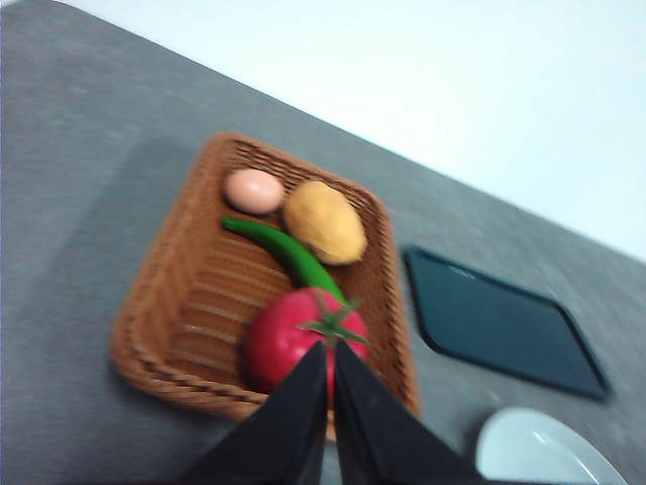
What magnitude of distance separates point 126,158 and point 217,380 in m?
0.255

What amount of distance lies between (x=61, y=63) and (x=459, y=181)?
2.091 ft

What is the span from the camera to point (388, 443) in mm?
75

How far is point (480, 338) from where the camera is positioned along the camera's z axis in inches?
19.81

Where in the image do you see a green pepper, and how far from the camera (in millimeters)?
[288, 252], 406 millimeters

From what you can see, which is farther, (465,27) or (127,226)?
(465,27)

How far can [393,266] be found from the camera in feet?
1.355

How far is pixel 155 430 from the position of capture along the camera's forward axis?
278 millimetres

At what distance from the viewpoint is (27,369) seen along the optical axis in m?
0.268

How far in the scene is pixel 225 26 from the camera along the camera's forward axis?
0.655m

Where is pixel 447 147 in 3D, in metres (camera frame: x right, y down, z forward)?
(0.203, -0.167, 0.796)

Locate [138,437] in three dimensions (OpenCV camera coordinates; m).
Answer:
(-0.113, 0.114, 0.271)

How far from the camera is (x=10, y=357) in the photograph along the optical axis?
0.269 m

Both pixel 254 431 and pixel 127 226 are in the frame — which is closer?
pixel 254 431

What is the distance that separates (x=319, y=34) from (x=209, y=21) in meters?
0.156

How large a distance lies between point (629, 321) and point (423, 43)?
545 millimetres

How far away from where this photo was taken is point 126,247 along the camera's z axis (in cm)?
36.9

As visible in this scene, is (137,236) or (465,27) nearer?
(137,236)
